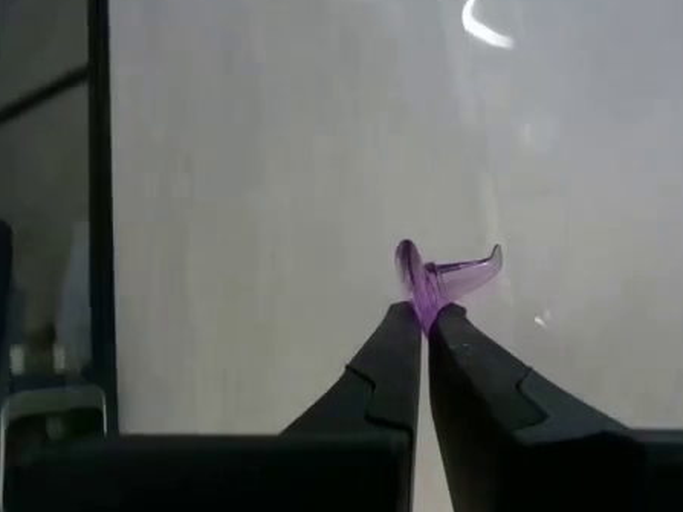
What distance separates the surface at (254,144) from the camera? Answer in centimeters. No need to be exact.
23 centimeters
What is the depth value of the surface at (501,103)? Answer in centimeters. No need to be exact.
18 centimeters
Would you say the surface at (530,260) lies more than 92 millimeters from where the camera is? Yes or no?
yes
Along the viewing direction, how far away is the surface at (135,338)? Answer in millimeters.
246 millimeters
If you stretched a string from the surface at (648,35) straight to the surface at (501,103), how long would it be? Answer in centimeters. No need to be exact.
5 centimeters
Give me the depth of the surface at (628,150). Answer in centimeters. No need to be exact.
15 centimeters
